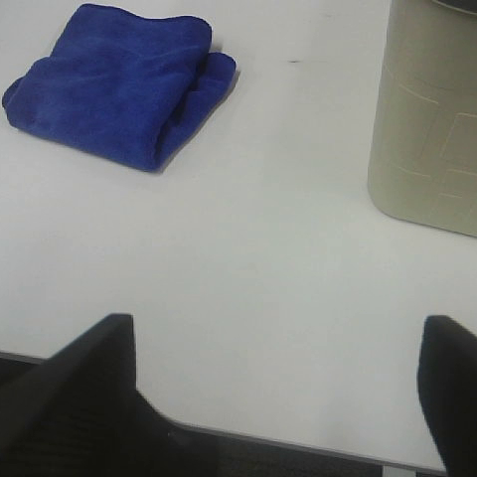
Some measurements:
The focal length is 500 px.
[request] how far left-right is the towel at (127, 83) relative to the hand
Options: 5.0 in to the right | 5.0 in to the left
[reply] 5.0 in to the left
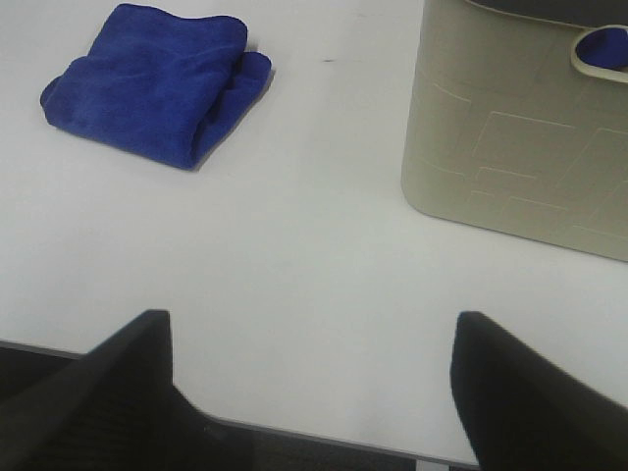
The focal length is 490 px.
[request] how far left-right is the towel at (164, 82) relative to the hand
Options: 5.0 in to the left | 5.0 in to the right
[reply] 5.0 in to the left
